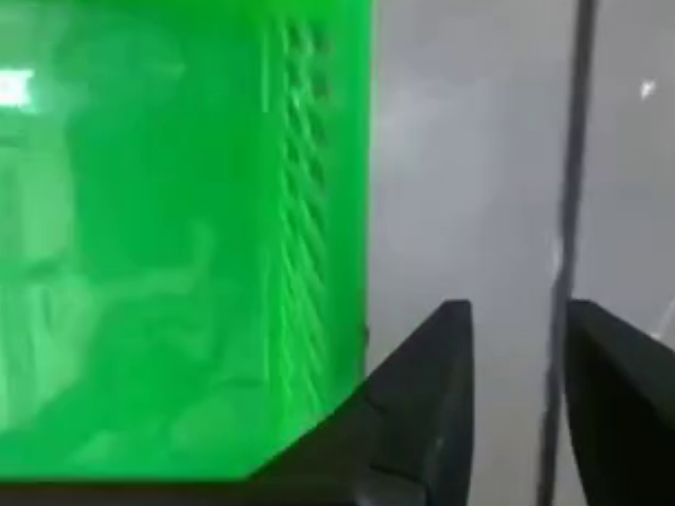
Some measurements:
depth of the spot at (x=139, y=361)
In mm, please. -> approx. 211 mm
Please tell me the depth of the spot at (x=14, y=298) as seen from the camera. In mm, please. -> approx. 193 mm
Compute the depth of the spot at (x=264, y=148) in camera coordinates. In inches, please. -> approx. 8 in
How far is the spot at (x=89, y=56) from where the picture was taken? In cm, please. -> approx. 18 cm
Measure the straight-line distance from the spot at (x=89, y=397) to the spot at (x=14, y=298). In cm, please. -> approx. 3 cm
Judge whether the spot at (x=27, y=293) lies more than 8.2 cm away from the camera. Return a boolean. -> true
